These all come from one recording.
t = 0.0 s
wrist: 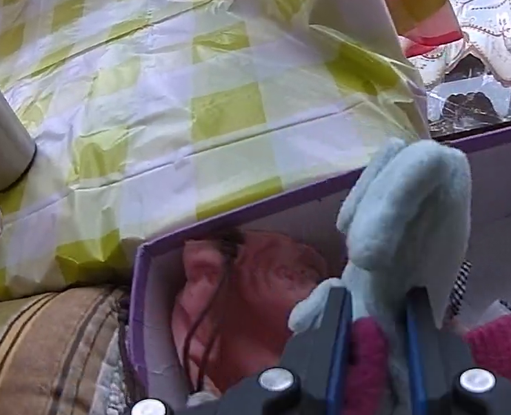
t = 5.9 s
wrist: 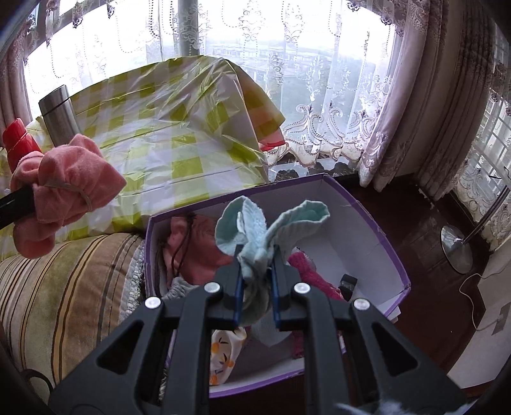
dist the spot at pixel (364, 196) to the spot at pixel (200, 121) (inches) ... 47.8
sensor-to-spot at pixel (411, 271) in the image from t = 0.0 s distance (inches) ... 4.8
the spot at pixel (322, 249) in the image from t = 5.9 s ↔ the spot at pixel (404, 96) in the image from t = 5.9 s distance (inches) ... 36.0
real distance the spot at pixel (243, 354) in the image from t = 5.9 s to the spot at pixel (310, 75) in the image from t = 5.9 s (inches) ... 41.2
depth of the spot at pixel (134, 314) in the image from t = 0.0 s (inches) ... 9.4
